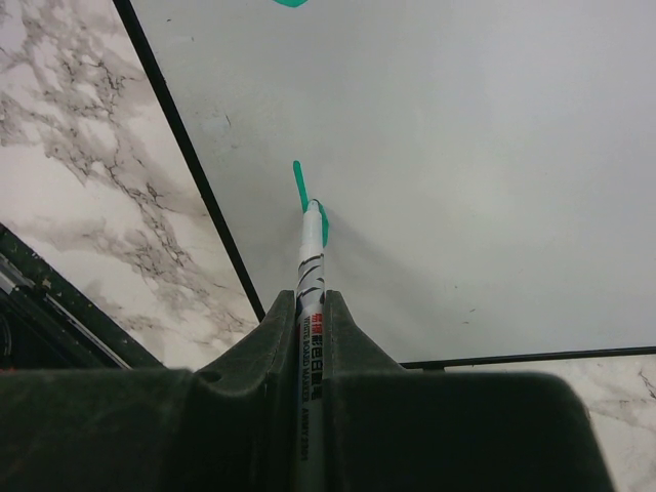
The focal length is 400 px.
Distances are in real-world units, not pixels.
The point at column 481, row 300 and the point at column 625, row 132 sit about 9.9 centimeters from each other.
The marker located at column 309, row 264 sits 14.7 centimeters from the camera.
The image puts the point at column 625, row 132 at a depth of 15.4 centimeters.
